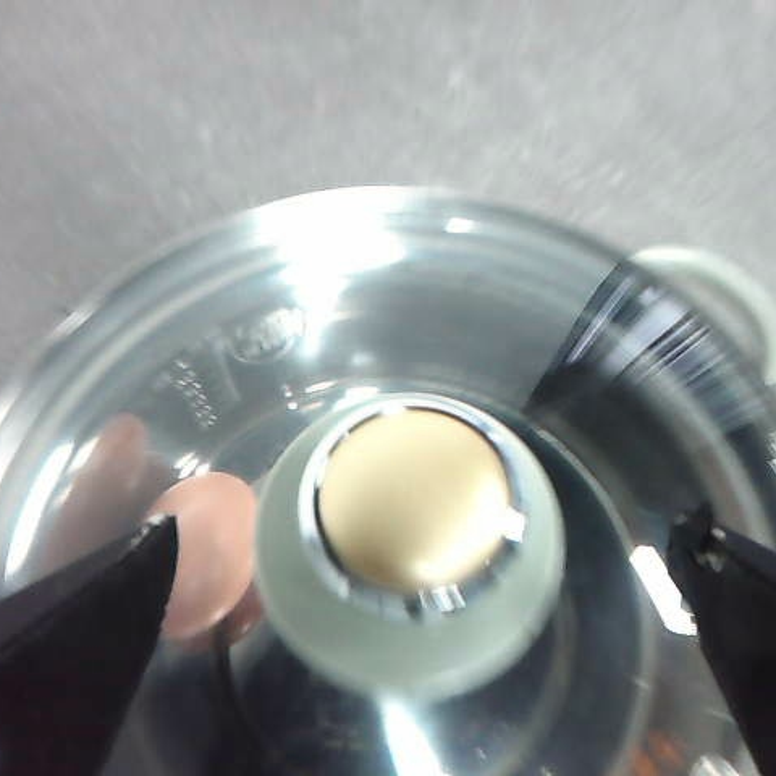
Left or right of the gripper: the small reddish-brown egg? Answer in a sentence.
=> In this image, the small reddish-brown egg sits on the gripper's left.
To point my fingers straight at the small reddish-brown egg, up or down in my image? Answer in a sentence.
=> To aim directly at the small reddish-brown egg, the end effector must shift, in its own camera frame, down.
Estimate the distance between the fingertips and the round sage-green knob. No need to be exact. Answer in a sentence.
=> The round sage-green knob is located 0.02 metres from the end effector's fingertips.
